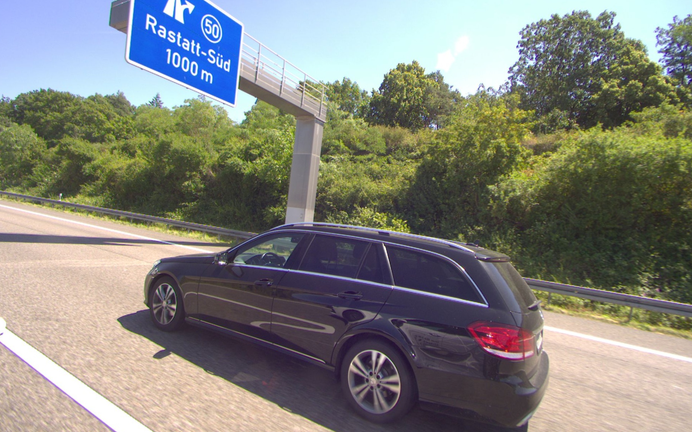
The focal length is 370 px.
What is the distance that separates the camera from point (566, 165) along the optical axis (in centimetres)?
1521

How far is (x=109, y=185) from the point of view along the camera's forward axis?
34922mm

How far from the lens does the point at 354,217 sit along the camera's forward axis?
1964cm

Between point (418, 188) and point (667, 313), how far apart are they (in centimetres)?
1130

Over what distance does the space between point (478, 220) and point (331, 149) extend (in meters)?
14.2

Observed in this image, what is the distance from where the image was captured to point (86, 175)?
119 ft

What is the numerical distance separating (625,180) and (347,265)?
14.3 m

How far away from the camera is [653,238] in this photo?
13.7 metres

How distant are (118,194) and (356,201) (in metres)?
24.3

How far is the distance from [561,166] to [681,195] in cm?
444

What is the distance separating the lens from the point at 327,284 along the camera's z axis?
133 inches

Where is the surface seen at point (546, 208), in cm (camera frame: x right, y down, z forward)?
(885, -29, 1613)

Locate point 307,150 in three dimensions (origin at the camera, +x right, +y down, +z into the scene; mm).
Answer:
(-1929, -3224, 18889)

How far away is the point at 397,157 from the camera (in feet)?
81.2

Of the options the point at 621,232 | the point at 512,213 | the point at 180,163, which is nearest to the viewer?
the point at 621,232

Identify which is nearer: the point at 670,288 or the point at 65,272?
the point at 65,272

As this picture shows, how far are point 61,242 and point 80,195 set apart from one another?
29.6m

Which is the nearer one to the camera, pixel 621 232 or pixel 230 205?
pixel 621 232

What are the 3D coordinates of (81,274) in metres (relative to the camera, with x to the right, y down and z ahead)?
(-5.04, 1.07, 7.04)

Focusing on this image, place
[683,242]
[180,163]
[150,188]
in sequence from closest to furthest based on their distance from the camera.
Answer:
1. [683,242]
2. [180,163]
3. [150,188]

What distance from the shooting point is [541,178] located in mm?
16358

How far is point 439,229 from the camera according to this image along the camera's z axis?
1868 centimetres
